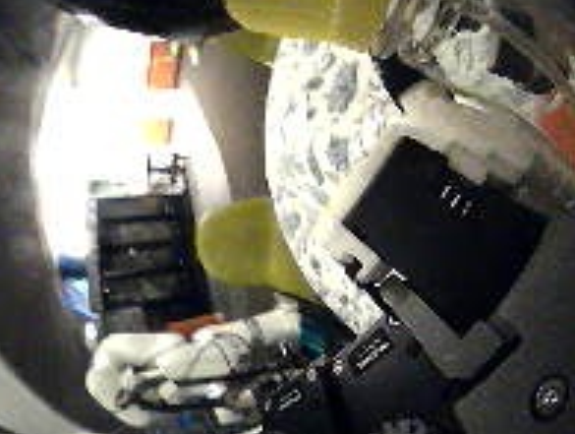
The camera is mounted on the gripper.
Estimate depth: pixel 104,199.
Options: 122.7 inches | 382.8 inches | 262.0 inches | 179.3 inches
122.7 inches
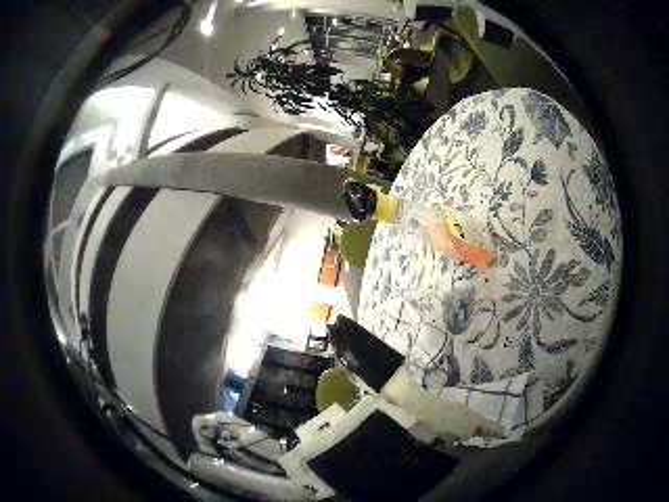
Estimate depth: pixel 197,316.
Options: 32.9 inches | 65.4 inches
65.4 inches
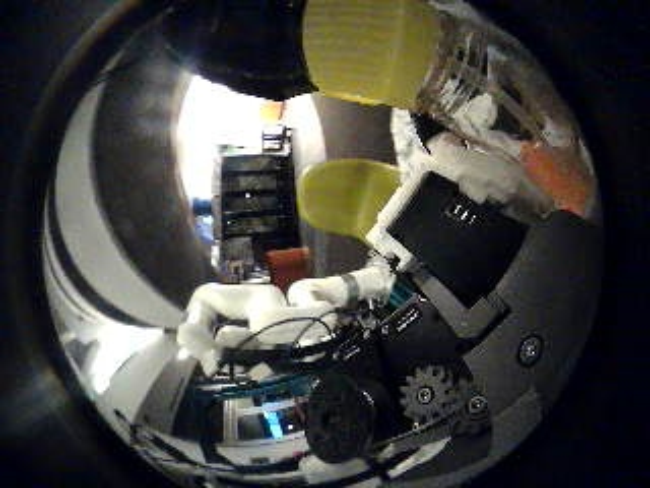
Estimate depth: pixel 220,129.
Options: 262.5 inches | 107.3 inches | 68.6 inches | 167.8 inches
107.3 inches
